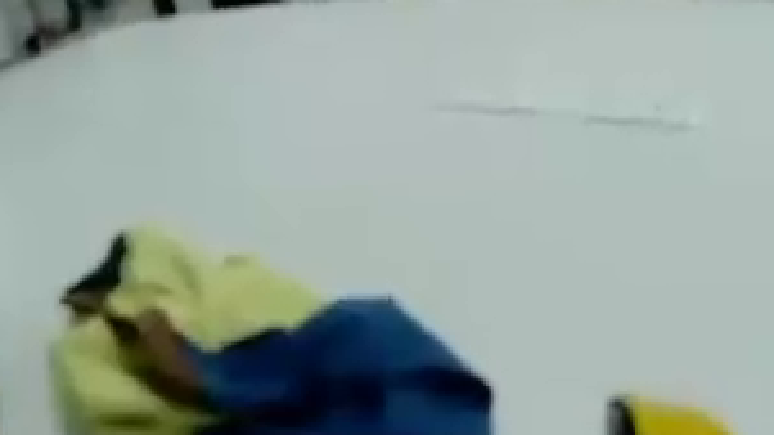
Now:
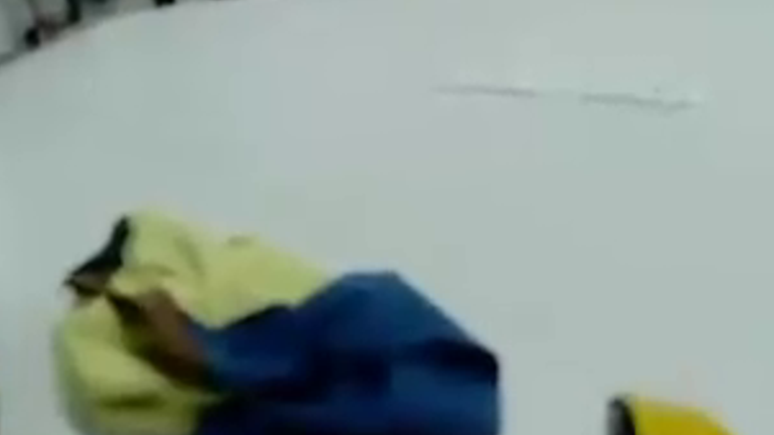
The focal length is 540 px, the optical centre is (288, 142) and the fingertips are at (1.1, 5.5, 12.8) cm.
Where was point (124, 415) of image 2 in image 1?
[121, 433]
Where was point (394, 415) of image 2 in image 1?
out of view
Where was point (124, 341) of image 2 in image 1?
[121, 360]
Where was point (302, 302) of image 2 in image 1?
[298, 326]
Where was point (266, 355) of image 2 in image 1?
[261, 378]
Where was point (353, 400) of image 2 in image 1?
[348, 425]
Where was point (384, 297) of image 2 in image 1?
[379, 321]
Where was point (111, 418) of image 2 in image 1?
out of view
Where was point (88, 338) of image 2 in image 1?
[85, 356]
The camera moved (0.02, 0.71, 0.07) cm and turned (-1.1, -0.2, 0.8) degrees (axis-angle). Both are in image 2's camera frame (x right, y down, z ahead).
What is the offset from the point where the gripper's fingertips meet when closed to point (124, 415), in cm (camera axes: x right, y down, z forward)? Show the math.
Match in image 1: (121, 433)
Lens distortion: too large to triangulate
Estimated depth ~ 24.9 cm
Right of the camera ~ -8.6 cm
Down from the camera ~ 14.3 cm
Offset = (right, down, depth) - fingertips = (-8.6, 14.3, 24.9) - (1.1, 5.5, 12.8) = (-9.7, 8.8, 12.1) cm
Would closing now pinch that exact spot? no
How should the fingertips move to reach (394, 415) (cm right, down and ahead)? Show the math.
Match in image 1: out of view, so can't triangulate
Estimated depth ~ 19.5 cm
Right of the camera ~ 4.3 cm
Down from the camera ~ 11.0 cm
Offset = (right, down, depth) - fingertips = (4.3, 11.0, 19.5) - (1.1, 5.5, 12.8) = (3.2, 5.5, 6.7) cm
Would closing now pinch that exact spot? no
